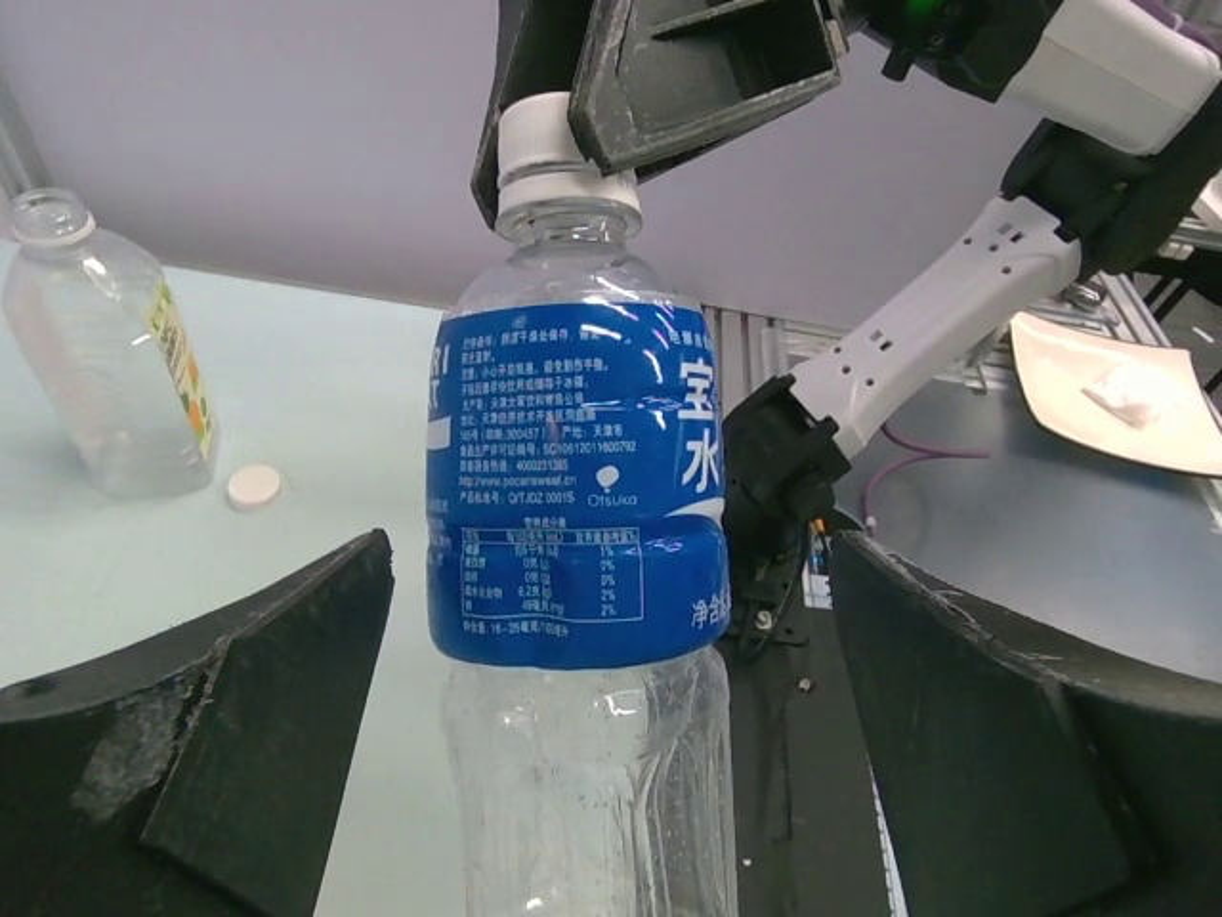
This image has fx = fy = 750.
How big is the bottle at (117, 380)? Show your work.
True span ~ 22.5 cm
Endpoints: (44, 190), (161, 495)
Span in the image = sqrt((161 - 44)**2 + (495 - 190)**2) = 327 px
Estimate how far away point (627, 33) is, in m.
0.165
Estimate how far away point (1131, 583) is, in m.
0.644
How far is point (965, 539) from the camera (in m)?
0.652
